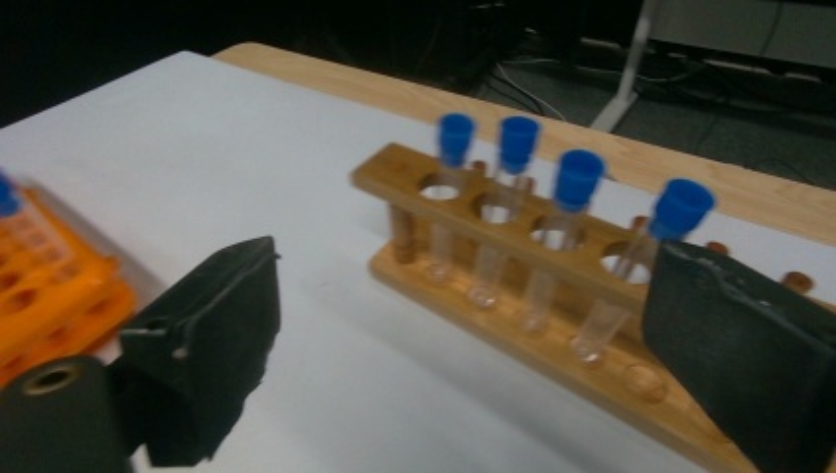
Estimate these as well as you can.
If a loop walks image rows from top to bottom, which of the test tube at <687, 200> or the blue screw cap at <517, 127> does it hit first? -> The blue screw cap.
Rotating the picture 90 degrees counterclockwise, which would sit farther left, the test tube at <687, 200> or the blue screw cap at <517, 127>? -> The blue screw cap.
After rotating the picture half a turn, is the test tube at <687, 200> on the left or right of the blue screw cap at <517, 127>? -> Left.
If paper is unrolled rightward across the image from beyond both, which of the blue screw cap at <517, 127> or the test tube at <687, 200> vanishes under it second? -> The test tube.
